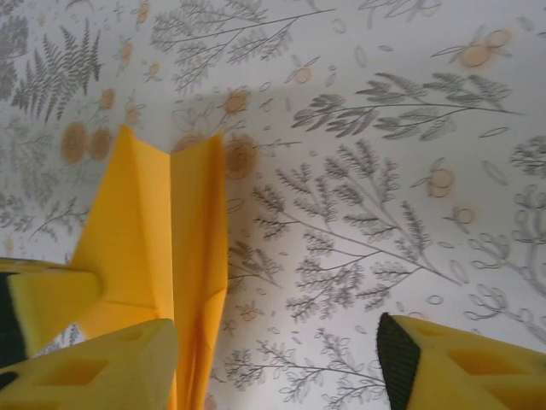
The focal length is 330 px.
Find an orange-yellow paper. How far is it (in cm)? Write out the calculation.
Location: (154, 239)
Edge pixels: (72, 260), (226, 275)
Size in pixels = √((226 - 72)² + (275 - 260)²) = 155 px
Physical size ≈ 8.2 cm
Depth = focal length × physical size / size in pixels = 330 × 8.2 / 155 = 17.5 cm
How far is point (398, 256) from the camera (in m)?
0.165
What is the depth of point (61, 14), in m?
0.336
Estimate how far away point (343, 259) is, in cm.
17.8
